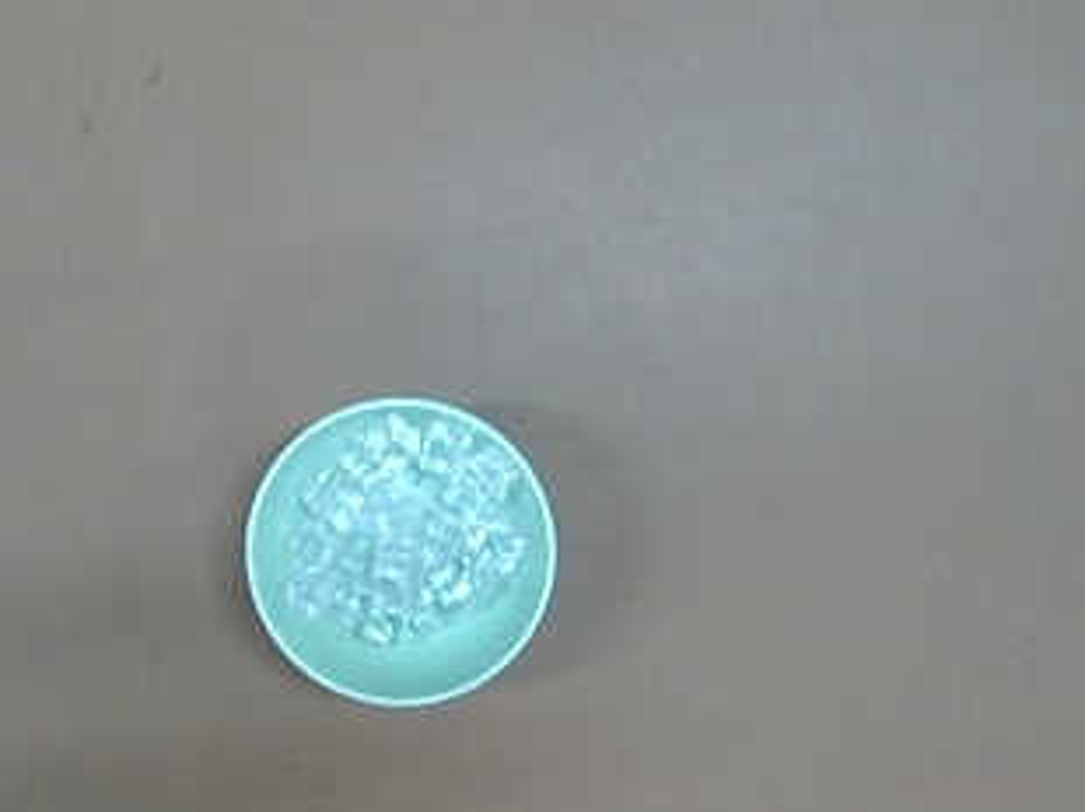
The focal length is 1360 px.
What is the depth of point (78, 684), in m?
0.646
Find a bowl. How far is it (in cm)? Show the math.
Position in the image: (295, 659)
Edges: (243, 554), (558, 554)
Size in pixels = 558 - 243 = 315 px
Physical size ≈ 13.8 cm
Distance from the camera = focal length * physical size / size in pixels = 1360 * 13.8 / 315 = 59.6 cm
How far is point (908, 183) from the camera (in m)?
0.623
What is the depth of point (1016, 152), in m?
0.621
